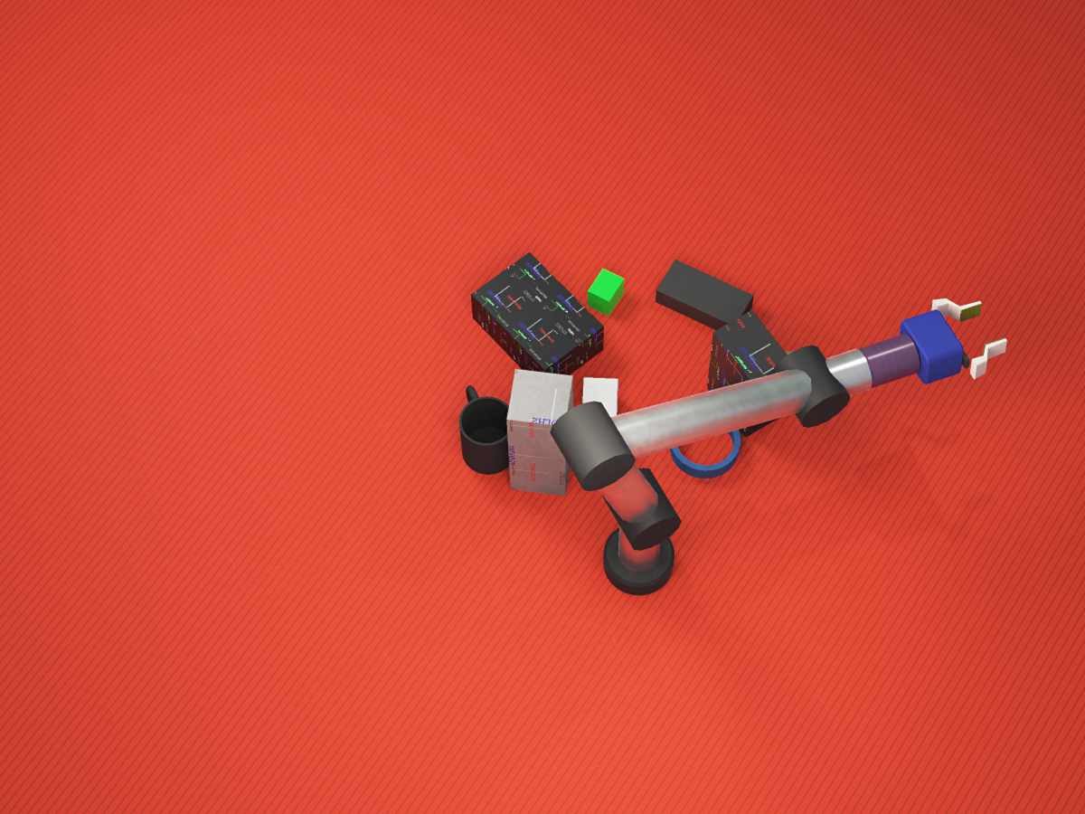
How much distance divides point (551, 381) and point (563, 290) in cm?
24.8

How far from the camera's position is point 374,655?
2.817 m

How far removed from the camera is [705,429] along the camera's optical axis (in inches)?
101.97

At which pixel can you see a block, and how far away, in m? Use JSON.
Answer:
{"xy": [605, 292], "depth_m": 3.014}

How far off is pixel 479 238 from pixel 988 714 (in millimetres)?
945

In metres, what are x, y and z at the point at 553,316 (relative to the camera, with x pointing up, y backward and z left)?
(0.120, -2.970, -0.015)

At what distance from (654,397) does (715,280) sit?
0.185 m

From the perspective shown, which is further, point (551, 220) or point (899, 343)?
point (551, 220)

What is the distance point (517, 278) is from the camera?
2998 mm

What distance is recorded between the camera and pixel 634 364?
9.871 ft

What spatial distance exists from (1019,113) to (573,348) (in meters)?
0.763

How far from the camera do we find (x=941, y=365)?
274.3cm

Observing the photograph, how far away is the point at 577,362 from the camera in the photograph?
2.987 m

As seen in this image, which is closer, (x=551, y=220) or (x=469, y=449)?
(x=469, y=449)

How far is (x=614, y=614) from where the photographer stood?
2839 mm

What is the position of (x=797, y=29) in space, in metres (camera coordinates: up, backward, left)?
(0.549, -3.266, -0.370)

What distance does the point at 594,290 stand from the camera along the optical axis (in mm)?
3015
